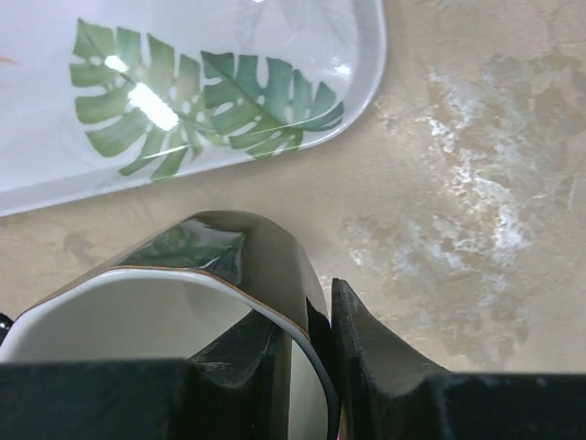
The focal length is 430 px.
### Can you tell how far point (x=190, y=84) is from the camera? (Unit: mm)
216

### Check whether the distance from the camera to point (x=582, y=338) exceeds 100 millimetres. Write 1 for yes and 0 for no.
1

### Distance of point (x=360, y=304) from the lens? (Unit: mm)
118

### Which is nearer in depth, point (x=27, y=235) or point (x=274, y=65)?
point (x=274, y=65)

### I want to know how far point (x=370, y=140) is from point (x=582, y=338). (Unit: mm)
167

